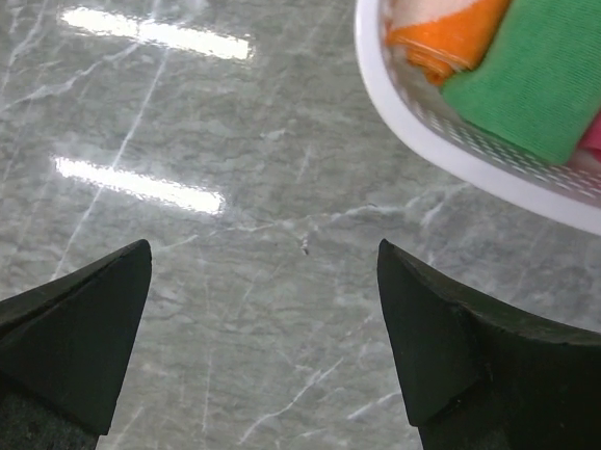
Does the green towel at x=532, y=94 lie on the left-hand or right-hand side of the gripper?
Right

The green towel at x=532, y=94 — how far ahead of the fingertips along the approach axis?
8.5 cm

